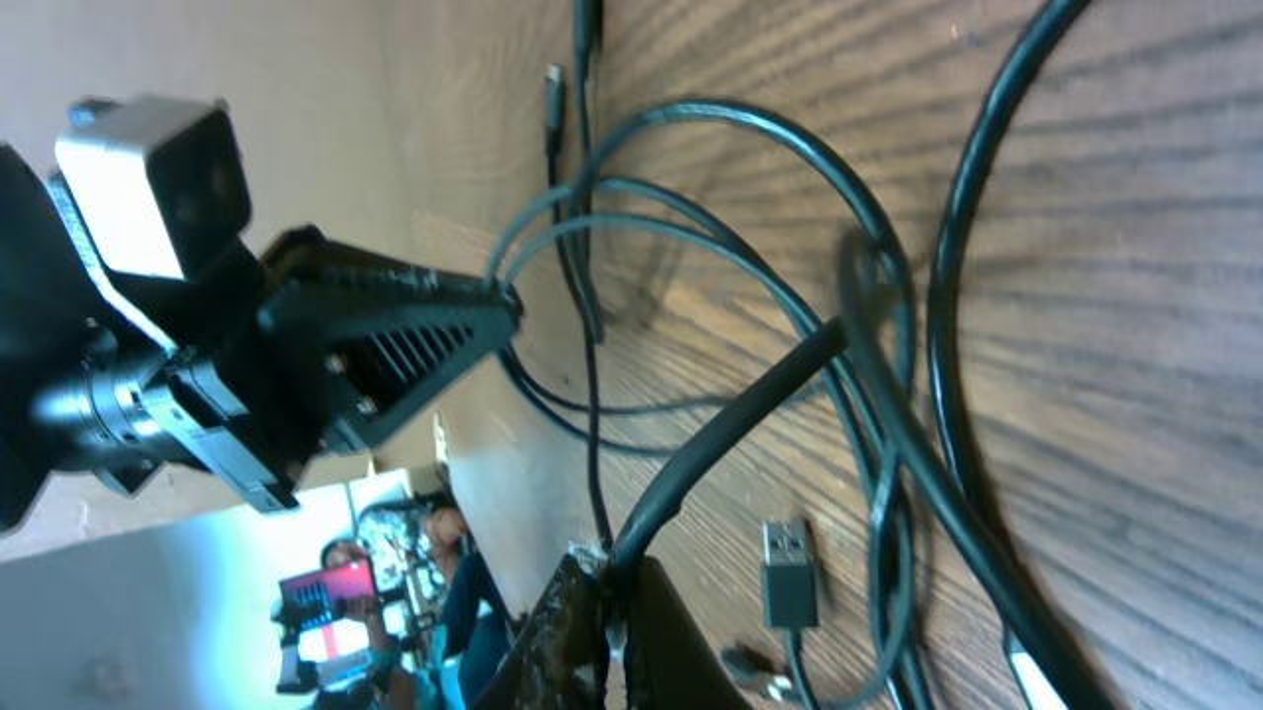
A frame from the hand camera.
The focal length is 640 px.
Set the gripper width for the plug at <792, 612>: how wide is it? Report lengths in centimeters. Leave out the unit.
1.4

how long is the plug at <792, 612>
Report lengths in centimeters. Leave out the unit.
3.0

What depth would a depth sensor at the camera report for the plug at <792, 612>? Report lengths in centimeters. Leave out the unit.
18.2

